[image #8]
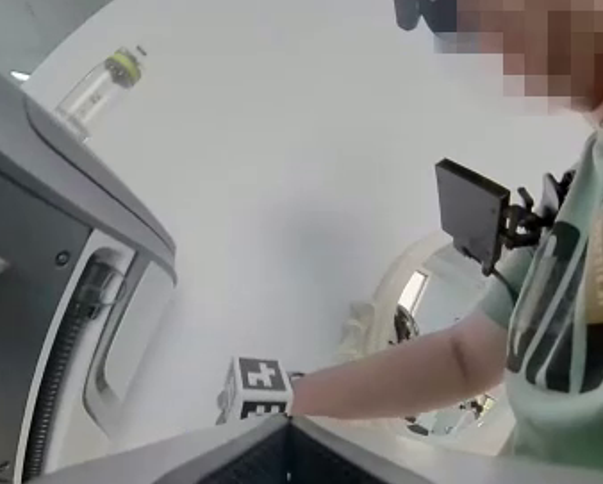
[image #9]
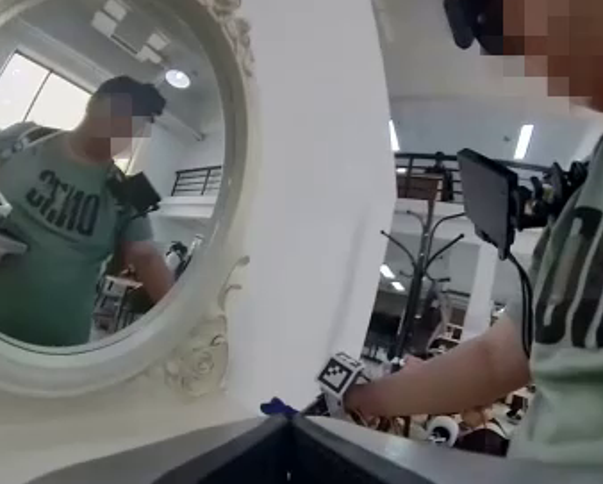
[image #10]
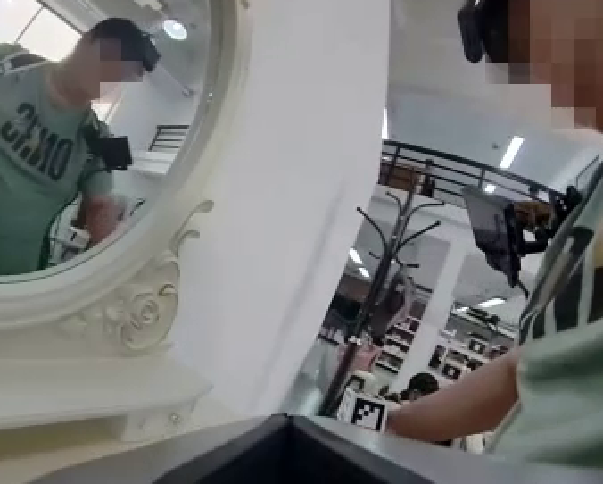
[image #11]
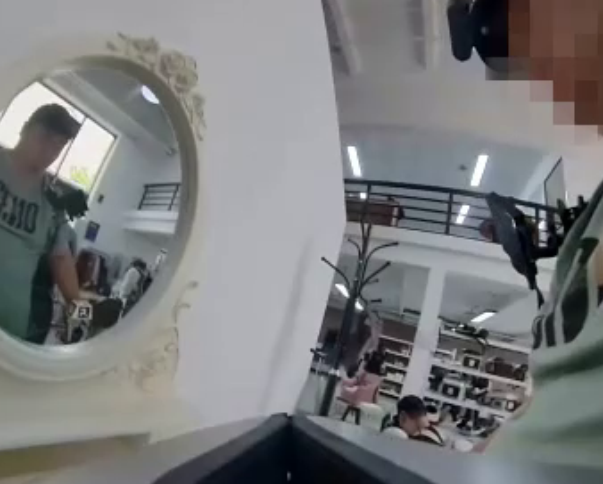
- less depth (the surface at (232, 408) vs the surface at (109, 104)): surface at (109, 104)
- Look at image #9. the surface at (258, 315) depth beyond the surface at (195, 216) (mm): 128
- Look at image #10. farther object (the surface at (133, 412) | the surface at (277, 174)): surface at (277, 174)
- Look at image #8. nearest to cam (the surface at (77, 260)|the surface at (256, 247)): surface at (77, 260)
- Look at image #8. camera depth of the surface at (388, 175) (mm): 791
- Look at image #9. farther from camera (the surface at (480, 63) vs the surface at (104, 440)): surface at (480, 63)
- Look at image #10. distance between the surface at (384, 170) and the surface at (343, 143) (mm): 3216
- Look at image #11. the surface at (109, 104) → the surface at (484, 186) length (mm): 7102
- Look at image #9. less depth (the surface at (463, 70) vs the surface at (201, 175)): surface at (201, 175)
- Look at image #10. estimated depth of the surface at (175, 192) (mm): 426
